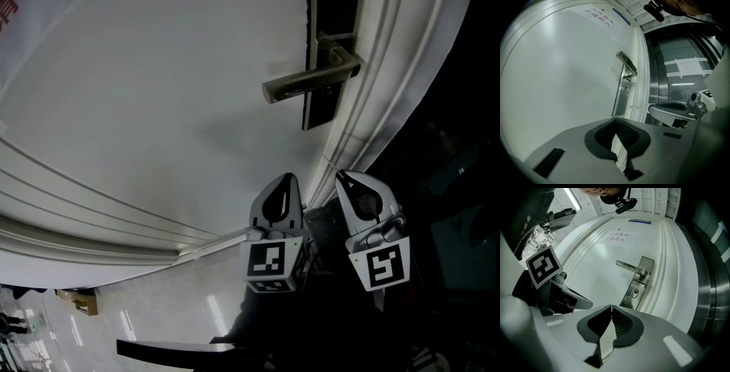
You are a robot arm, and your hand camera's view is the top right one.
Q: depth of the steel wall panel located at (663, 86)
Answer in mm.
A: 485 millimetres
Q: Which is the closer of the two, the spot at (583, 72) or the spot at (644, 73)?
A: the spot at (583, 72)
Q: What's the depth of the spot at (604, 86) in this frame, in mm?
A: 189 millimetres
